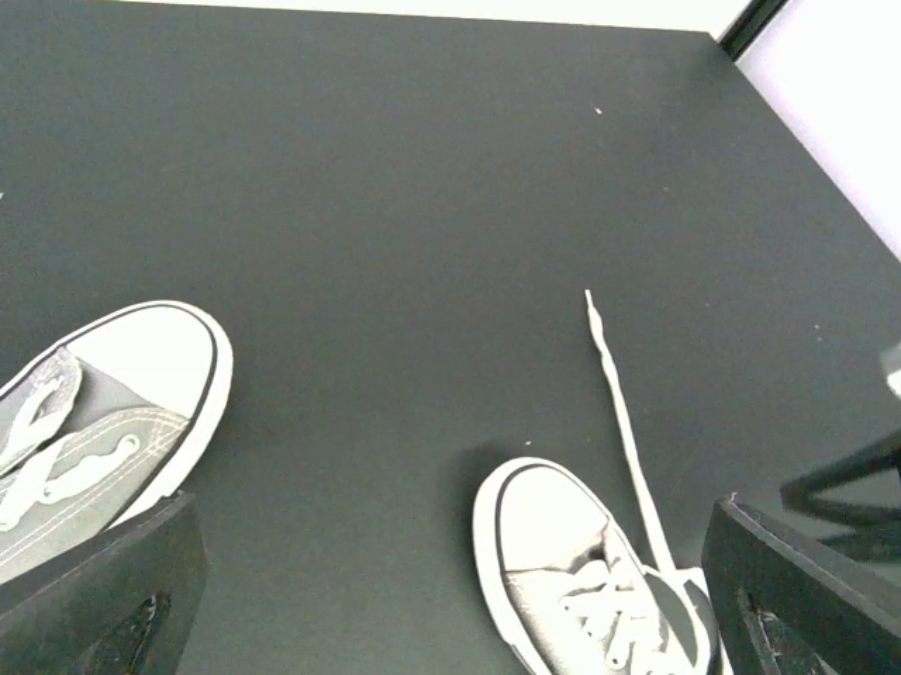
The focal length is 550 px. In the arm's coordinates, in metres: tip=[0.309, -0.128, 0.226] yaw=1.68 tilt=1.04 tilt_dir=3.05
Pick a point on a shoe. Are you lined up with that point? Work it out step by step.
Shoe: pixel (110, 415)
Spot straight below the gripper: (311, 628)
Offset right in the picture: about -0.105 m
Offset up in the picture: about 0.076 m
Picture right, in the arm's axes = (cos(yaw), sin(yaw)) = (cos(1.68), sin(1.68)) = (-0.109, 0.994)
Picture up, in the arm's axes = (-sin(yaw), cos(yaw)) = (-0.994, -0.109)
Move = offset right * picture right + offset up * picture up = -0.105 * (-0.109, 0.994) + 0.076 * (-0.994, -0.109) = (-0.064, -0.113) m
New position = tip + move = (0.309, -0.128) + (-0.064, -0.113) = (0.245, -0.241) m
Distance to move = sqrt((-0.064)^2 + (-0.113)^2) = 0.130 m
Lined up (within 0.02 m)? 0.130 >= 0.02, so no
